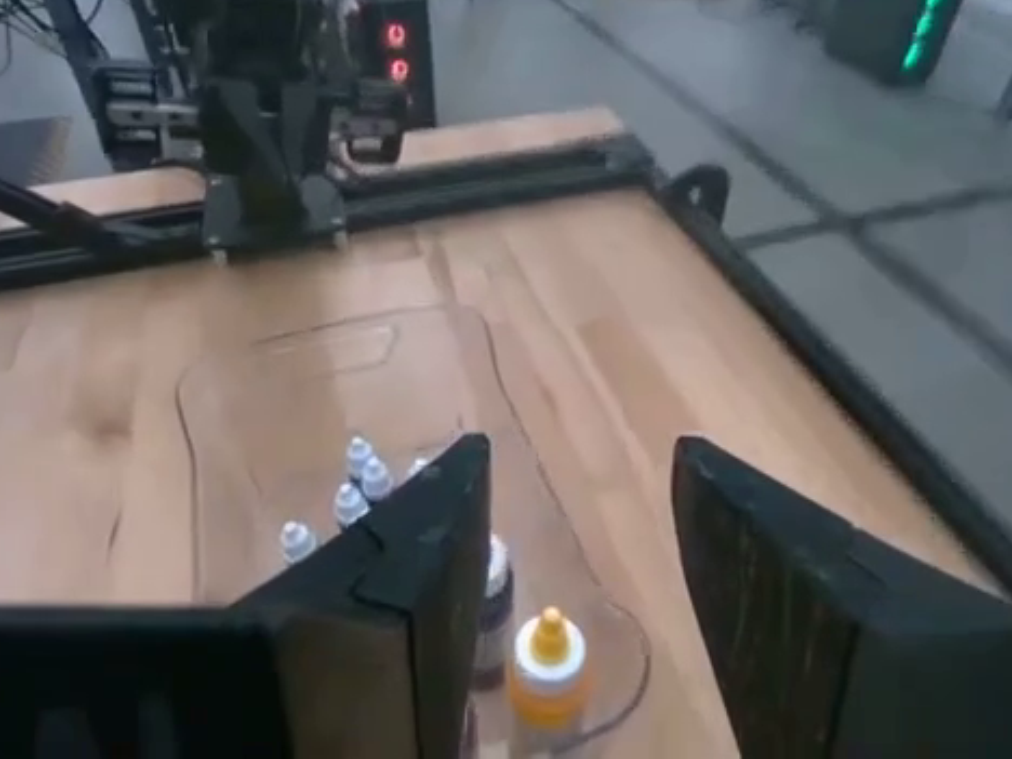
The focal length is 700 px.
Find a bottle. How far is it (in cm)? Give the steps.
Pixel: (546, 671)
Edges: (507, 681), (587, 681)
Span in pixels = 587 - 507 = 80 px
True span: about 3.2 cm
Distance = focal length * true span / span in pixels = 700 * 3.2 / 80 = 28.0 cm
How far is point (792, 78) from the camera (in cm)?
328.8
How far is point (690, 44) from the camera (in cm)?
363.1
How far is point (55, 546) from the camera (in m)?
0.417
